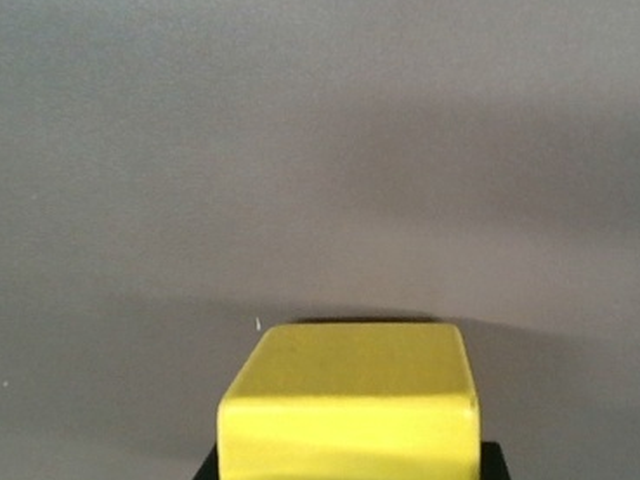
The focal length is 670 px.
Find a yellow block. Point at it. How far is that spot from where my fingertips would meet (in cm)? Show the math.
Where the fingertips would meet: at (362, 479), depth ≈ 16.4 cm
Yellow block: at (346, 421), depth ≈ 12.6 cm
Ahead = object depth - fingertip depth = 12.6 - 16.4 = -3.8 cm
Right of the fingertips ≈ -0.1 cm
Down from the fingertips ≈ -2.4 cm
Distance = √(ahead² + right² + down²) = √((-3.8)² + (-0.1)² + (-2.4)²) = 4.5 cm
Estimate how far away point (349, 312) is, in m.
0.181
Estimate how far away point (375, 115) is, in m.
0.164
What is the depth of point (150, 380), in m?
0.191
